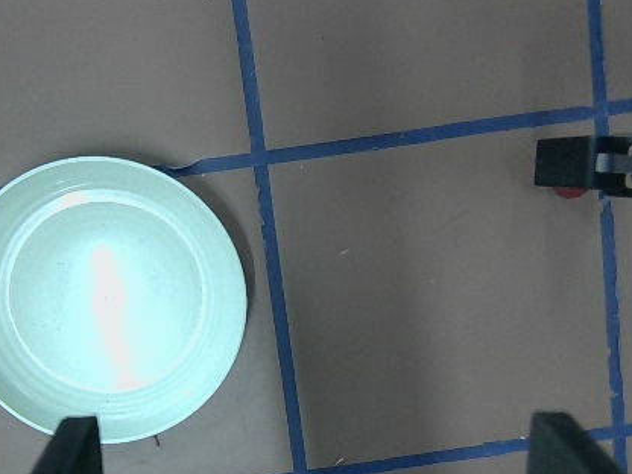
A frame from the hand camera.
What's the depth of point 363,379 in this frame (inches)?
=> About 20.4 inches from the camera.
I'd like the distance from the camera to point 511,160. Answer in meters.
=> Roughly 0.510 meters from the viewpoint.
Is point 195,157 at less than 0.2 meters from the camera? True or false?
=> False.
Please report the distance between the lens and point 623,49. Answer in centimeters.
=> 50.9 centimeters, roughly.
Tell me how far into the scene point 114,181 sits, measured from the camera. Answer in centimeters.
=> Its depth is about 47.2 centimeters.
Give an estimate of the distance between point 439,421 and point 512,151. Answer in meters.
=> 0.202 meters or so.
